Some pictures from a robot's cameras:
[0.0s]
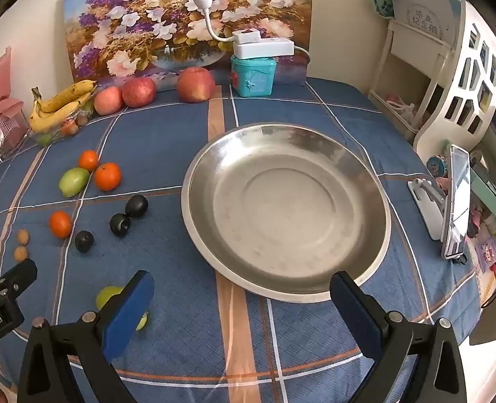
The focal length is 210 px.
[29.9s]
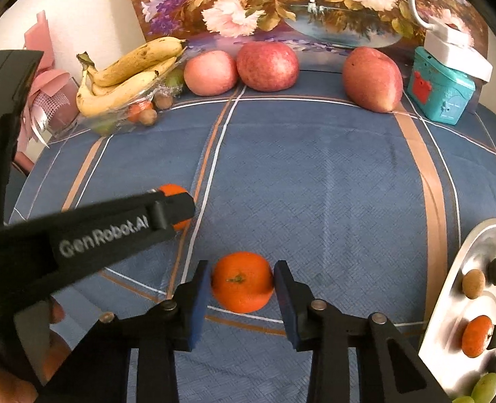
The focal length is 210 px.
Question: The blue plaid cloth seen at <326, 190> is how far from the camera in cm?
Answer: 15.5

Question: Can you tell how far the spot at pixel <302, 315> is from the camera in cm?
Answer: 6.9

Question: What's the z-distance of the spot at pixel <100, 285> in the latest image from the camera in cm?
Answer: 15.2

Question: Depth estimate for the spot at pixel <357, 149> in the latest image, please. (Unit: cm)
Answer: 16.6

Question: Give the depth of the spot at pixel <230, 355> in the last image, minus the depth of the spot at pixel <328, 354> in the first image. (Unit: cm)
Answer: -2.7

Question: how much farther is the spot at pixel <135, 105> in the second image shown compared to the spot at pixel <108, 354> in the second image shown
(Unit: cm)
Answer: 17.6

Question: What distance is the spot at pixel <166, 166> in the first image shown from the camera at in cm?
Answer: 26.2

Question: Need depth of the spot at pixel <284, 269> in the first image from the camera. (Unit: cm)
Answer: 19.1

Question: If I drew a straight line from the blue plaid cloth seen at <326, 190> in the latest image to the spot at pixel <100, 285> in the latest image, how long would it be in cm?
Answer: 22.3

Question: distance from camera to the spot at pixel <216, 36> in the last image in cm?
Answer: 23.3

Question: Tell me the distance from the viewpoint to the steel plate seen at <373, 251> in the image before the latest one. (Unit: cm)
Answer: 17.7

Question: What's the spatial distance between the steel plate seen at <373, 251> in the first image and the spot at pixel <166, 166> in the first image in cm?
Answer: 26.9

